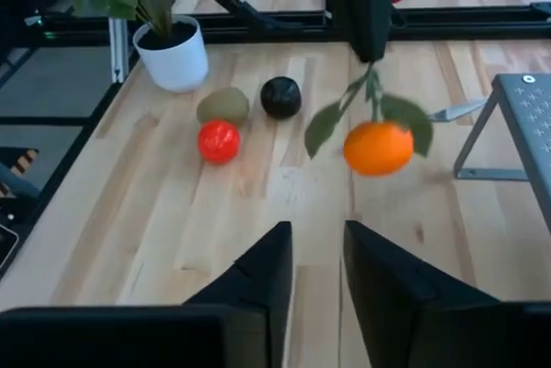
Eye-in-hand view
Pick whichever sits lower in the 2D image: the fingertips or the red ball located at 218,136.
the fingertips
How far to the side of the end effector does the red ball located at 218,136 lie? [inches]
left 4.0 in
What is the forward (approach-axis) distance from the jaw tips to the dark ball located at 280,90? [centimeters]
about 36.2 cm
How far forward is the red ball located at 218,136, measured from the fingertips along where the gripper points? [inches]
about 12.0 in
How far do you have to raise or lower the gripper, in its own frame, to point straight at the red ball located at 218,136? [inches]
down 1.4 in
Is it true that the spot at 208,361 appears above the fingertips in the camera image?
no
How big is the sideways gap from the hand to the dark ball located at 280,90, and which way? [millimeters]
left 29 mm
